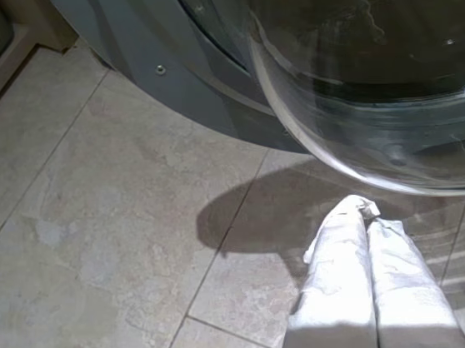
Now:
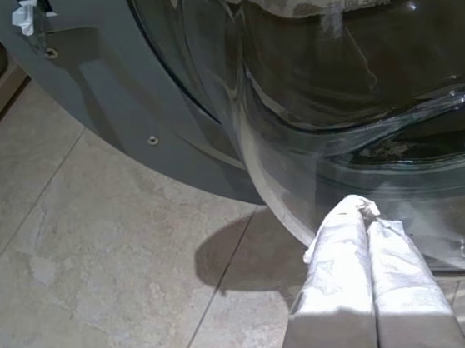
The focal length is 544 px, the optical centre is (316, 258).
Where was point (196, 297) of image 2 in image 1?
[197, 259]
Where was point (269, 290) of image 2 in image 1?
[269, 253]
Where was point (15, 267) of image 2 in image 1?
[21, 230]
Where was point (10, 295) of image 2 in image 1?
[16, 257]
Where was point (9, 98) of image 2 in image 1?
[15, 69]
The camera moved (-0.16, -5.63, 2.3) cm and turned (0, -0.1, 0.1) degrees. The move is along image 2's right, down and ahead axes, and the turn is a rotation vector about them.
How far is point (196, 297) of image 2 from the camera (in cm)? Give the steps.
Same point in image 1: (197, 259)
Lens distortion: small
Corrected for the turn = (197, 259) rotated by (0, 0.1, -0.1) degrees = (198, 259)
Disparity in y = 259 − 297 = -38 px
Pixels from centre = 259 − 258 = 1 px
Depth = (focal length × move down − pixels from centre × move ahead) / disparity = (544 × (-5.63) − 1 × 2.3) / (-38) = (-3062.72 − 2.3) / (-38) = -3065.02 / (-38) = 80.7 cm
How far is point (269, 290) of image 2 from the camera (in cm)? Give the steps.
Same point in image 1: (269, 253)
Lens distortion: small
Corrected for the turn = (269, 253) rotated by (0, 0.1, -0.1) degrees = (270, 253)
Disparity in y = 253 − 290 = -37 px
Pixels from centre = 253 − 258 = -5 px
Depth = (focal length × move down − pixels from centre × move ahead) / disparity = (544 × (-5.63) − (-5) × 2.3) / (-37) = (-3062.72 − (-11.5)) / (-37) = -3051.22 / (-37) = 82.5 cm
